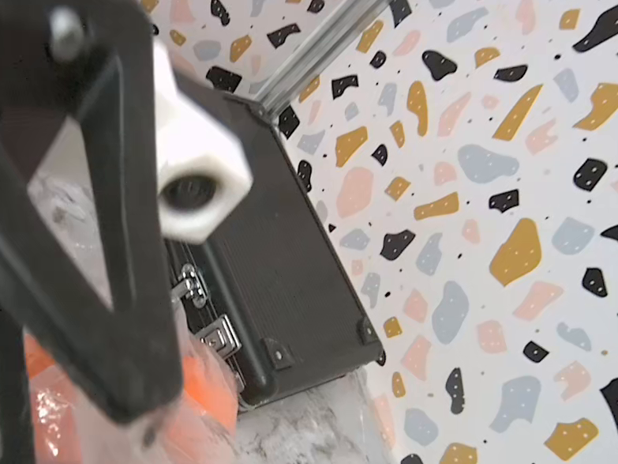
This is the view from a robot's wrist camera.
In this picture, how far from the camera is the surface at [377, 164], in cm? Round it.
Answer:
Approx. 72 centimetres.
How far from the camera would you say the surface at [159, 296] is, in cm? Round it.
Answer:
Approx. 9 centimetres.
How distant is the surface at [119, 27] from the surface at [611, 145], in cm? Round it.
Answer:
Approx. 56 centimetres.
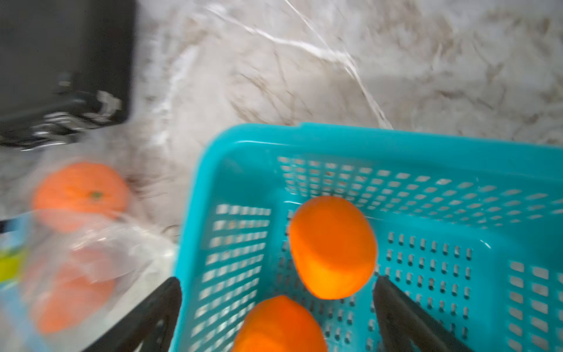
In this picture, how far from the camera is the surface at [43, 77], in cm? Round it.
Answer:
Approx. 25 centimetres.
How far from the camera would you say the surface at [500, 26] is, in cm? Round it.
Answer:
Approx. 20 centimetres.
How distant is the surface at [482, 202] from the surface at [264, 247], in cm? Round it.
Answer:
Approx. 17 centimetres.
